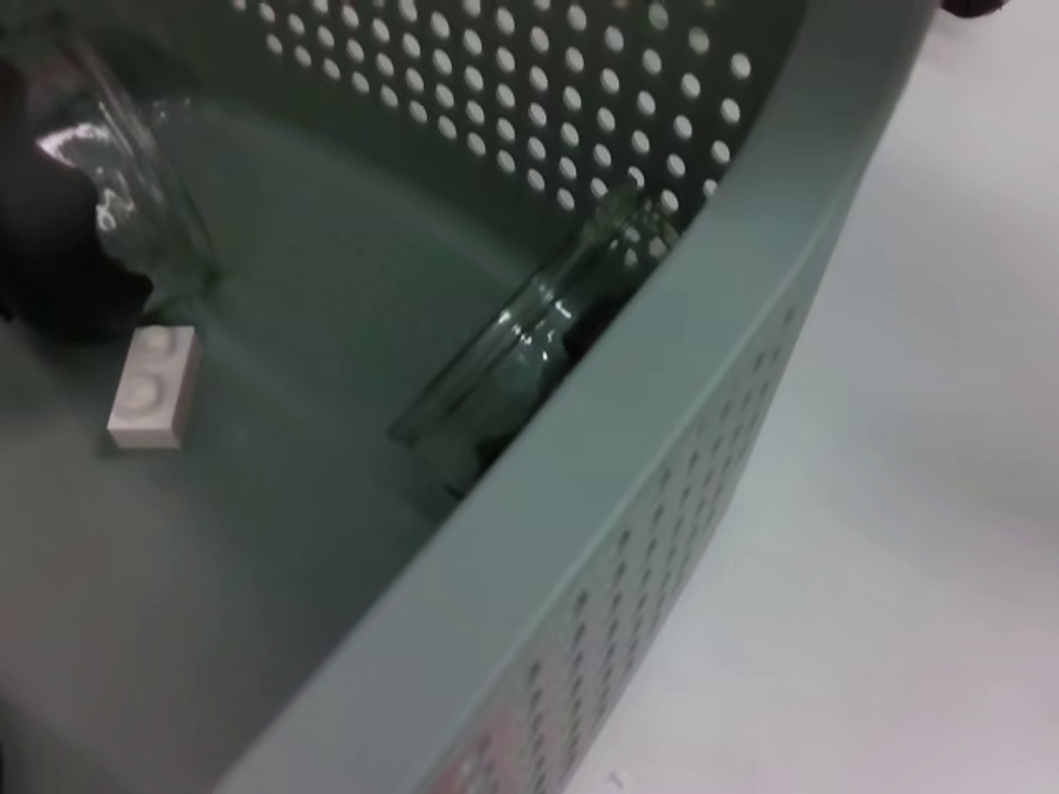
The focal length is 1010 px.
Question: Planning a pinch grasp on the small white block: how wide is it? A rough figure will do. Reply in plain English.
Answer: Close to 2 centimetres.

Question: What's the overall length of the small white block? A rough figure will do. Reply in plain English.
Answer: I'd put the small white block at 3 centimetres.

